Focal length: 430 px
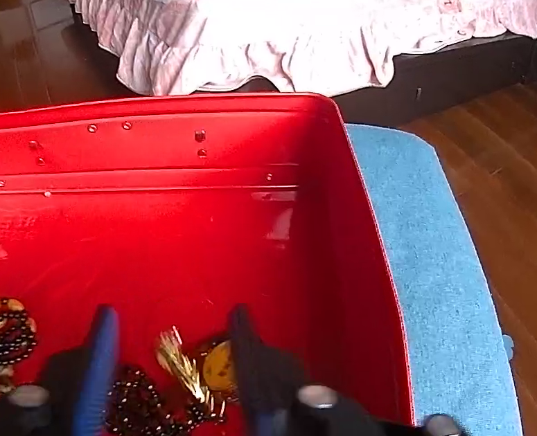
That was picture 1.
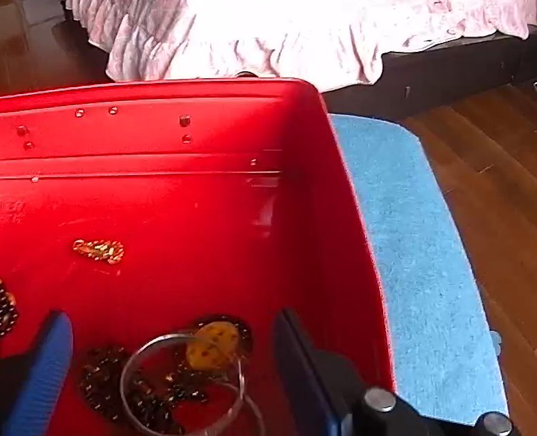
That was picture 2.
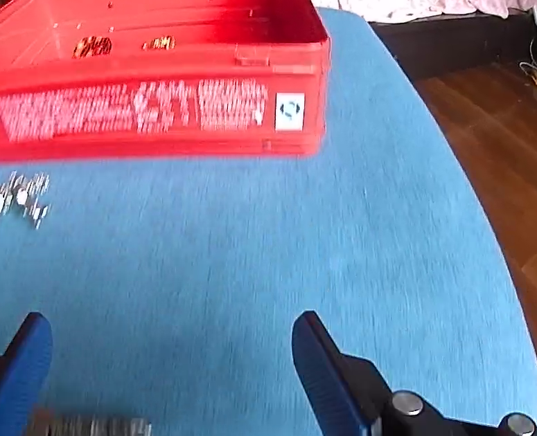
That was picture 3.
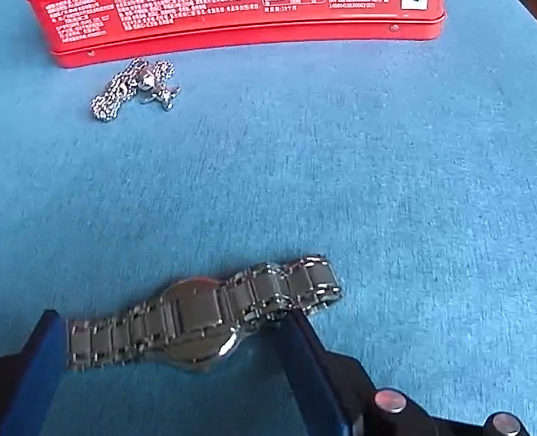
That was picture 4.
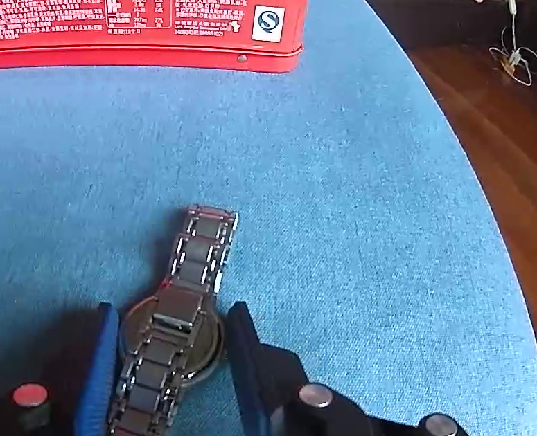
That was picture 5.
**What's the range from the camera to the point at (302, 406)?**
Approximately 7.6 centimeters.

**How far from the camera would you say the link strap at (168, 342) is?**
Approximately 11.2 centimeters.

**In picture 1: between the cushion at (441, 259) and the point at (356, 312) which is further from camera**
The cushion at (441, 259).

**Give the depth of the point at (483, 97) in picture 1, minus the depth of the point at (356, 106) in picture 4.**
120.1 centimeters.

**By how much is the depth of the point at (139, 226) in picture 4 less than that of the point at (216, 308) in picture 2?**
4.5 centimeters.

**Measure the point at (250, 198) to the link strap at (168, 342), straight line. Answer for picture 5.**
Approximately 7.0 centimeters.

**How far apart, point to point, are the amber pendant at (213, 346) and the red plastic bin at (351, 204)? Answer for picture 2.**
Approximately 8.4 centimeters.

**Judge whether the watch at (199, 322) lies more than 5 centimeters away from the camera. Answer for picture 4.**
Yes.

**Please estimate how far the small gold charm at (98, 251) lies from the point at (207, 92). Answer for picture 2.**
Approximately 10.5 centimeters.

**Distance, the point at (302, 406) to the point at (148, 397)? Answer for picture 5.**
Approximately 4.8 centimeters.

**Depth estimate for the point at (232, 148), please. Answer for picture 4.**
Approximately 17.9 centimeters.

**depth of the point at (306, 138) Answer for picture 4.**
Approximately 17.9 centimeters.

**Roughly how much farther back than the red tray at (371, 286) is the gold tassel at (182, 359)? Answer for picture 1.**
Approximately 2.8 centimeters.

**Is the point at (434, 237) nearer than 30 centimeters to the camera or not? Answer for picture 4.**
Yes.

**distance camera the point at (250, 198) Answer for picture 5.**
Approximately 16.4 centimeters.

